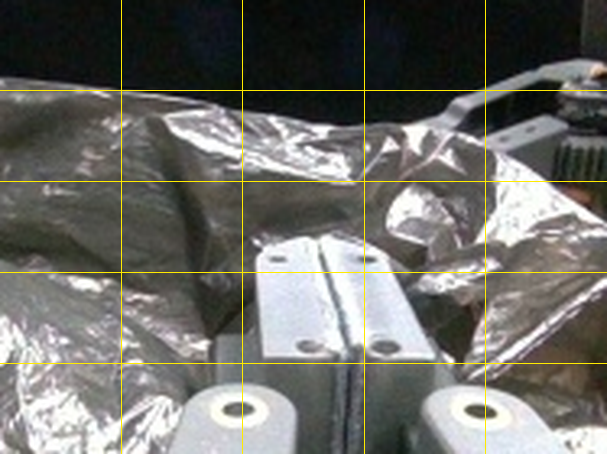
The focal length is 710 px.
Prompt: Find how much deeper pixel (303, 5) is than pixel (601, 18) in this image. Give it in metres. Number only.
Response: 1.00

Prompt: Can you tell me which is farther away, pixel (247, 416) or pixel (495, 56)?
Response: pixel (495, 56)

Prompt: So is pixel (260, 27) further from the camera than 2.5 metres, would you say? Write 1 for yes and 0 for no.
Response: 0

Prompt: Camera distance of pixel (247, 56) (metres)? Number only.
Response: 1.28

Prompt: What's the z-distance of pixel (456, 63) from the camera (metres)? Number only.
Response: 1.23

